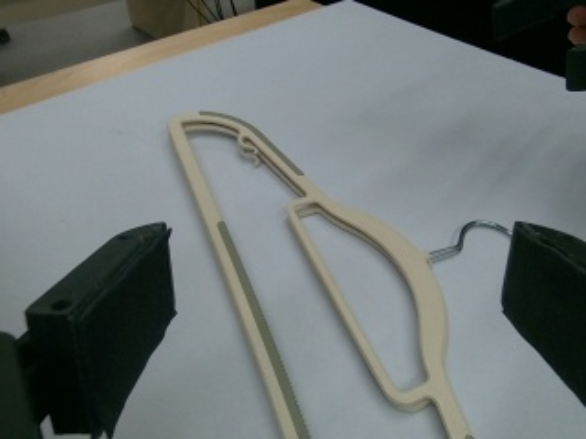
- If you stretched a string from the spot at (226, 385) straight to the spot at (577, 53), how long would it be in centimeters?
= 24.3
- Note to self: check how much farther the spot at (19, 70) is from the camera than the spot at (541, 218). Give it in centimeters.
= 133.2
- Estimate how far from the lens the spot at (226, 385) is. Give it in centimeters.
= 20.9
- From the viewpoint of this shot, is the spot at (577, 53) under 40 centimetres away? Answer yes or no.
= Yes.
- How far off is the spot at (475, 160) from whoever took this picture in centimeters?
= 35.4
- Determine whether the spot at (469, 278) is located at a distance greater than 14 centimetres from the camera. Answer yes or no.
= Yes.
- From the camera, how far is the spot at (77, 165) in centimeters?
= 32.5
